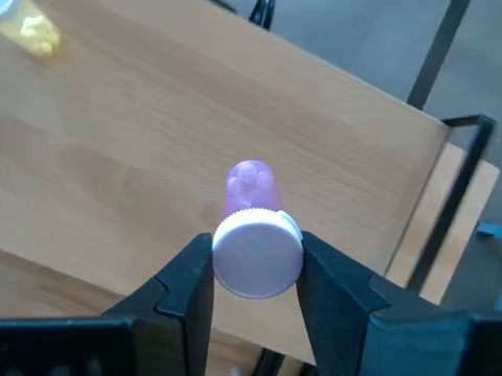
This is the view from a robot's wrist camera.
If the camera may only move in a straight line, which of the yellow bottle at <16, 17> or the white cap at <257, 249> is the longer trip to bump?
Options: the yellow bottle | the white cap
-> the yellow bottle
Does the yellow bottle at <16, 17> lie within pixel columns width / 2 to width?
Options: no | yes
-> no
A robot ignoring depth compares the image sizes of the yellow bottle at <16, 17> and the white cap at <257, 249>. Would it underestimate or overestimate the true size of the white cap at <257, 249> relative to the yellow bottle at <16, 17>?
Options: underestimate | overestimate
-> overestimate
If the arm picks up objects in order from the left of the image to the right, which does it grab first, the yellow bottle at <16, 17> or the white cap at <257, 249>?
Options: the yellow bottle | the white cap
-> the yellow bottle
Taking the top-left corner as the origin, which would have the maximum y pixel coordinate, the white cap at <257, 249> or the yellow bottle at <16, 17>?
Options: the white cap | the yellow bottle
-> the white cap
